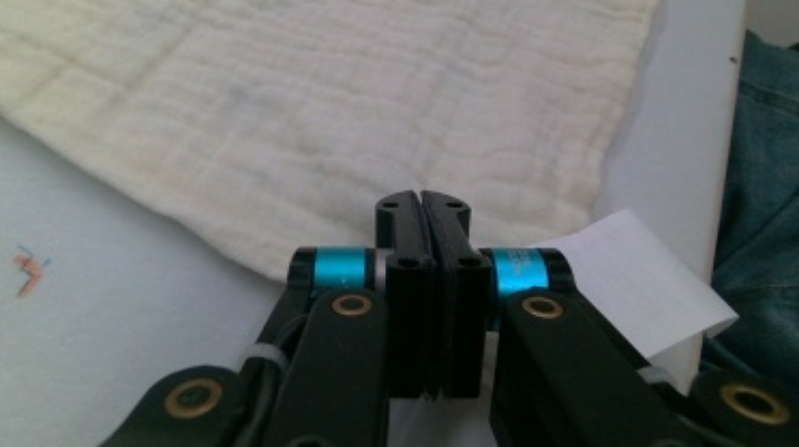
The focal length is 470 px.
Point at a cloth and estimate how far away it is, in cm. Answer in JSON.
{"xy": [270, 86], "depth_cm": 14.4}
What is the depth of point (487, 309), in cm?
7.8
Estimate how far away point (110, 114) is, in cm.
13.5
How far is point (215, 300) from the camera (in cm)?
11.0
